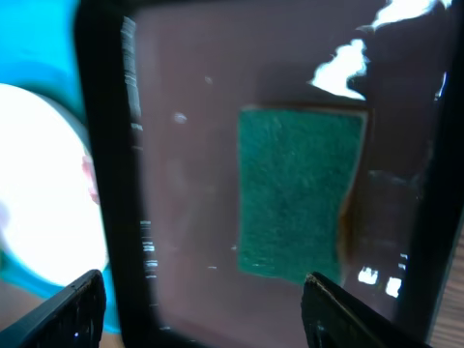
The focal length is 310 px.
Confirm or deny: the green sponge is wider than 9 cm. (yes/no) Answer: no
Depth to the green sponge, please. Use centimetres. Answer: about 15.4 cm
